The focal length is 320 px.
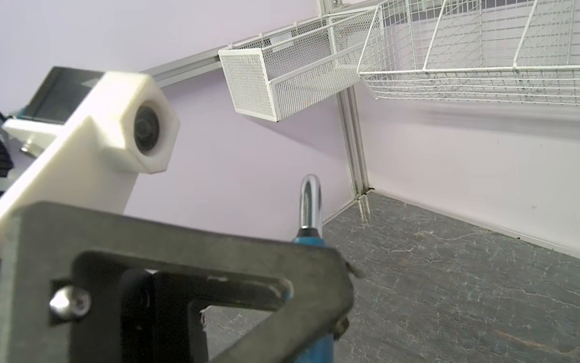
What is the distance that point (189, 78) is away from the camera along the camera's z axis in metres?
0.56

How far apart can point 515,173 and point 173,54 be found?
1.993ft

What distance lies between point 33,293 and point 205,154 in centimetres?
56.3

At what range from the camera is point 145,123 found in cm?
14.2

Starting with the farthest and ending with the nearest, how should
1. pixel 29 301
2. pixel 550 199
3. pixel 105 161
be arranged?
pixel 550 199 → pixel 105 161 → pixel 29 301

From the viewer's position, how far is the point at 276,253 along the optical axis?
3.28 inches

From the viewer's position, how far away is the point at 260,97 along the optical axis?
52.1 centimetres

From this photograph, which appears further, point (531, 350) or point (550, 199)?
point (550, 199)

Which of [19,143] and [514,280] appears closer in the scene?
[19,143]

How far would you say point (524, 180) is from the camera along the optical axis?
534 mm

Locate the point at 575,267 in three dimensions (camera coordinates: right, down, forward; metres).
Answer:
(0.431, 0.123, 0.455)

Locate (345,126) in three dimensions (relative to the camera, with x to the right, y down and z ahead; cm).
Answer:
(14.0, -12.3, 80.2)

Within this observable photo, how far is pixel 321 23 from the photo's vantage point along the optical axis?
0.69 m

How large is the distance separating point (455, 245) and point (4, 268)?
621mm

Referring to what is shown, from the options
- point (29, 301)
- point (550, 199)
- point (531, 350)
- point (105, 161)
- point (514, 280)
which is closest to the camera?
point (29, 301)

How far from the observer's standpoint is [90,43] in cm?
49.5

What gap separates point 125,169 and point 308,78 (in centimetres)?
42.7

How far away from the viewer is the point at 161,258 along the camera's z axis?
0.08 metres

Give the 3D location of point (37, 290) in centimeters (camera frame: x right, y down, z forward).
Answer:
(-5.4, 2.2, 7.1)

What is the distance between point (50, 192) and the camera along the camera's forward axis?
11.5 cm

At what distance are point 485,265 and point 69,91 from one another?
0.58 m

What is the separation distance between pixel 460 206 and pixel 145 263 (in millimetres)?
681
